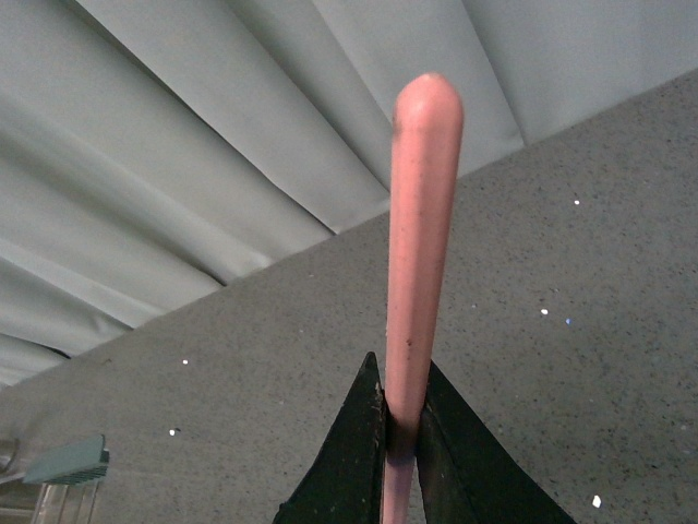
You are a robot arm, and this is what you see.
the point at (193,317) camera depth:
0.582m.
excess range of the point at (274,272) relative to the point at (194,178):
0.112m.
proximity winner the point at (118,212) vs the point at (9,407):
The point at (118,212).
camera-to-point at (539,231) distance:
0.361m.
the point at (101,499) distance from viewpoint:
0.515m.
